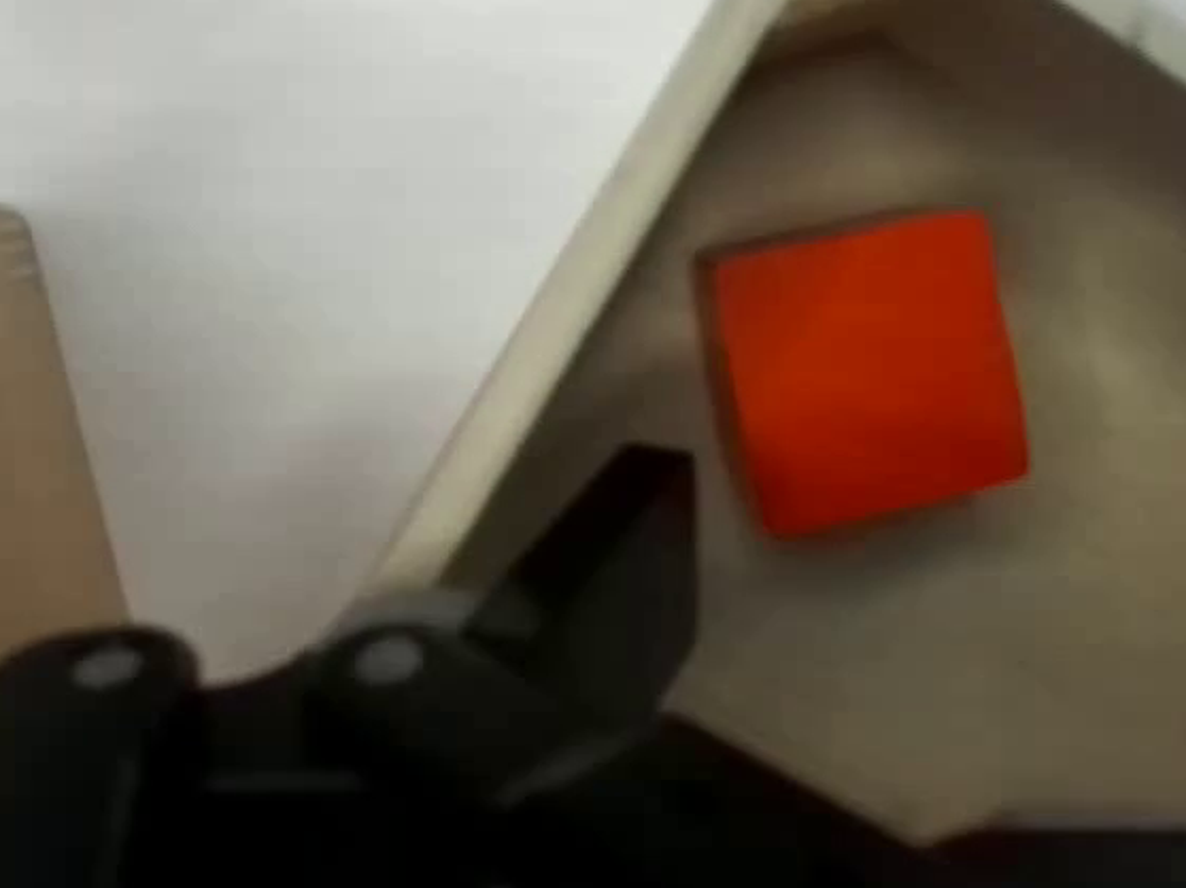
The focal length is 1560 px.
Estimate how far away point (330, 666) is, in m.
0.12
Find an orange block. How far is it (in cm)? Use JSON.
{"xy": [866, 372], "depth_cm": 17.7}
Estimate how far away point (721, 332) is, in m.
0.17
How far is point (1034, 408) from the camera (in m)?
0.20
